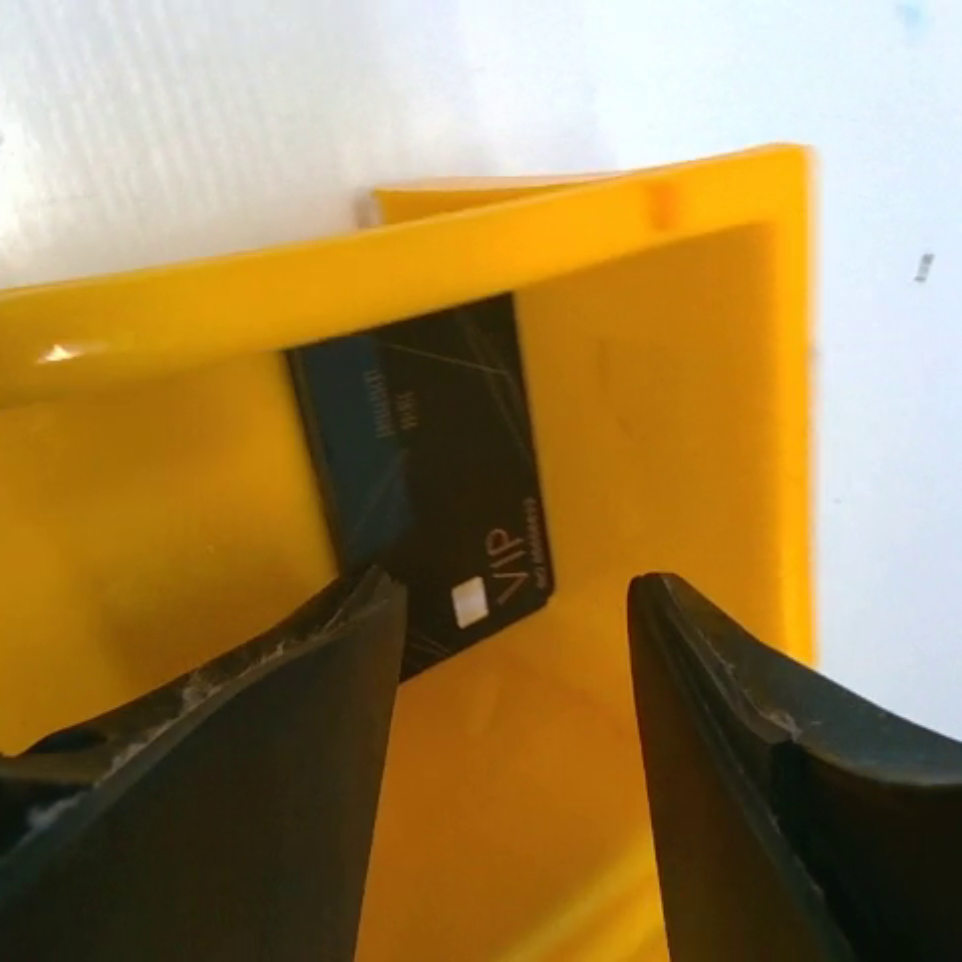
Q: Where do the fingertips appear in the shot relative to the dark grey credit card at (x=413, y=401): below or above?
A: Below
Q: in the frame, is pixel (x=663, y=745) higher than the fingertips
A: No
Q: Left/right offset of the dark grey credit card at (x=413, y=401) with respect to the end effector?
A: Left 22 millimeters
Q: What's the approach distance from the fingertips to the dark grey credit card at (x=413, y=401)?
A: 49 millimeters
